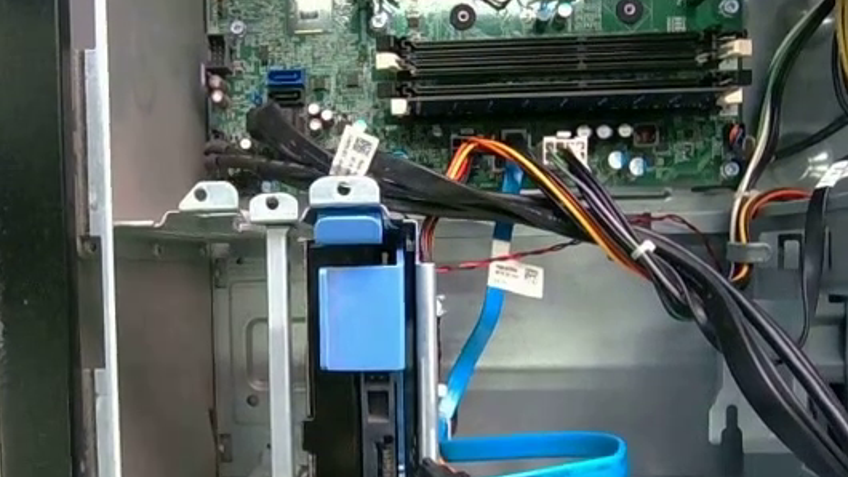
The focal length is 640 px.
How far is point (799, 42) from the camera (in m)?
0.272
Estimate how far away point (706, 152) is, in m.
0.285
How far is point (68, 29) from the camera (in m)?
0.146
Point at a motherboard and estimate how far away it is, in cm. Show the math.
Pixel: (424, 20)
Endpoints: (210, 40), (748, 40)
Span in the image = 748 - 210 = 538 px
Actual span: about 23.4 cm
Distance from the camera = focal length * actual span / span in the image = 640 * 23.4 / 538 = 27.8 cm
